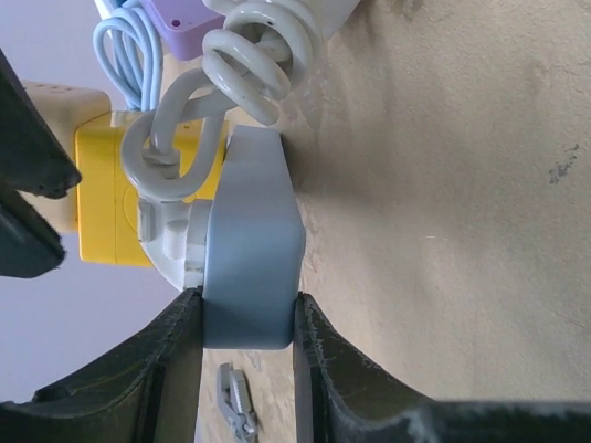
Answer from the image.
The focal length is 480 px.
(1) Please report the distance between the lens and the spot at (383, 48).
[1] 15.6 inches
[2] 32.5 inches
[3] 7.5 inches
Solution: 3
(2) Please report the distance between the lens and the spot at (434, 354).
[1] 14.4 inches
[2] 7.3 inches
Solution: 2
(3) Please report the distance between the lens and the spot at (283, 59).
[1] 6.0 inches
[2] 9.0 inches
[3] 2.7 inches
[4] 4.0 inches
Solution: 1
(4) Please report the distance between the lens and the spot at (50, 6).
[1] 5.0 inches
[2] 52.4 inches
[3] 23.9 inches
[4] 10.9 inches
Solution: 3
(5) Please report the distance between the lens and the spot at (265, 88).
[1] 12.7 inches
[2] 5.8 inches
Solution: 2
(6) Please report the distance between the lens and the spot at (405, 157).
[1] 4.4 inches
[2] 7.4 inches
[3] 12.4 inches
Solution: 2
